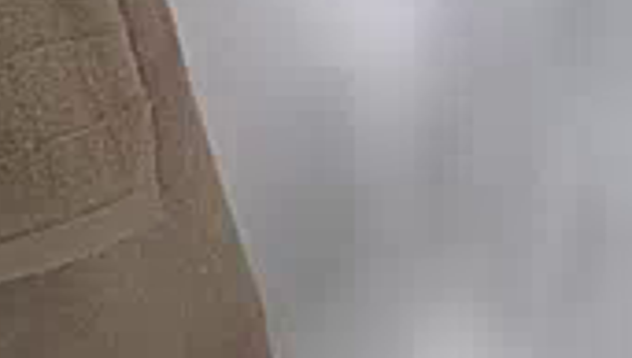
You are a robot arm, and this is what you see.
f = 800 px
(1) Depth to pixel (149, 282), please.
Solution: 13.5 in
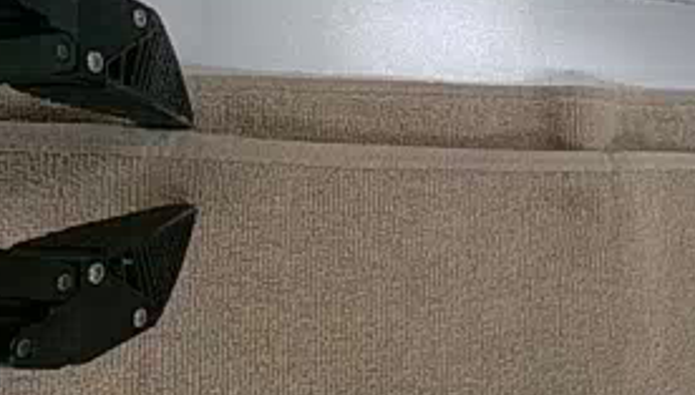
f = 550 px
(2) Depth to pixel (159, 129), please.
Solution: 7.9 in
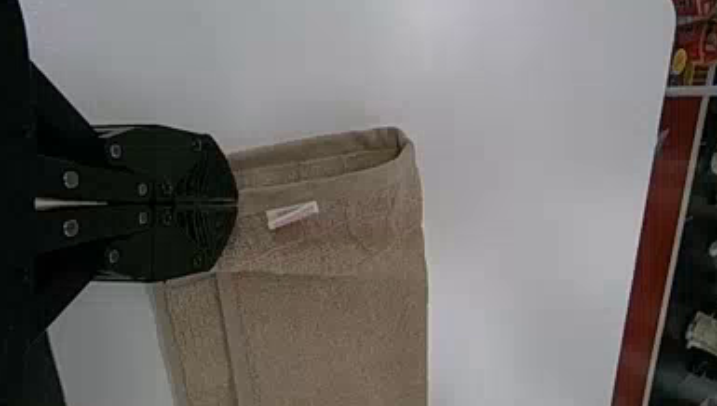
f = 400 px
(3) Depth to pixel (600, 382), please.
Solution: 21.4 in
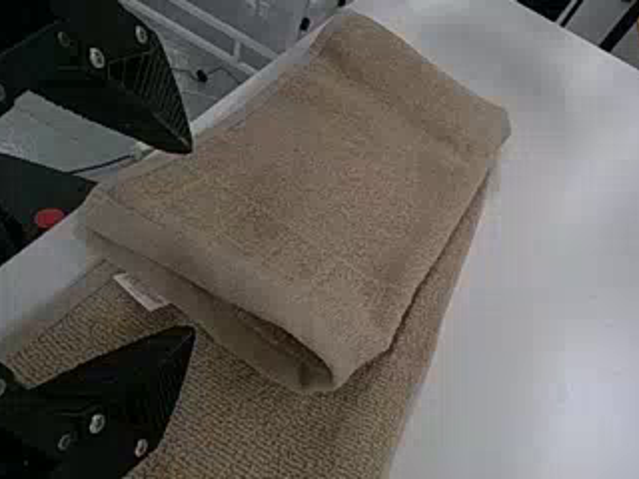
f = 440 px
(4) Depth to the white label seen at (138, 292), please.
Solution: 8.5 in
